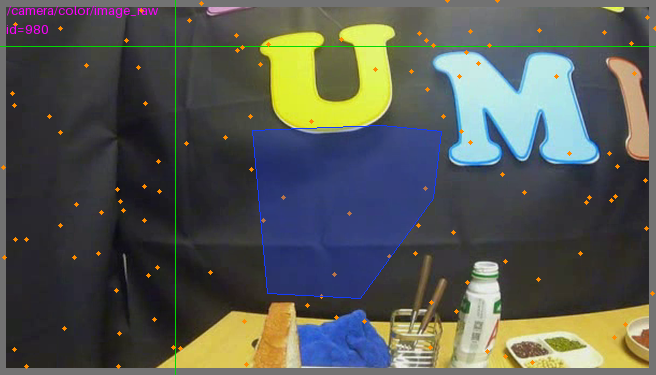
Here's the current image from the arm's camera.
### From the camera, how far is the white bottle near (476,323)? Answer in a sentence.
Looking through the camera, the white bottle near (476,323) is about 41.2 centimeters away.

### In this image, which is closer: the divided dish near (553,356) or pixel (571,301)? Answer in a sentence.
From the camera's viewpoint, the closer of the divided dish near (553,356) and pixel (571,301) is the divided dish near (553,356).

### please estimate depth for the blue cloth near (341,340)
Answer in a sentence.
In camera coordinates, the blue cloth near (341,340) has a depth of 46.3 centimeters.

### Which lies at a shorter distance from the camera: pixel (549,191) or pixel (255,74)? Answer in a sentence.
From the camera's viewpoint, the closer of pixel (549,191) and pixel (255,74) is pixel (549,191).

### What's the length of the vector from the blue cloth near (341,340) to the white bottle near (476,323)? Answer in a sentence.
The blue cloth near (341,340) and the white bottle near (476,323) sit about 19.7 centimeters from each other.

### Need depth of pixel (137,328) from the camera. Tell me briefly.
Looking through the camera, pixel (137,328) is about 79.3 centimeters away.

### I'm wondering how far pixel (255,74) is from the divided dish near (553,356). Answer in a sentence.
The real-world distance between the divided dish near (553,356) and pixel (255,74) is approximately 86.2 centimeters.

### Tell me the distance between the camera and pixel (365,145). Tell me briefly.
In camera coordinates, pixel (365,145) has a depth of 70.9 centimeters.

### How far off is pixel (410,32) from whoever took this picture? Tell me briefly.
The distance from the camera to pixel (410,32) is 70.5 centimeters.

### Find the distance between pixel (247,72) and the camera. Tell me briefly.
Pixel (247,72) has a depth from the camera of 76.4 centimeters.

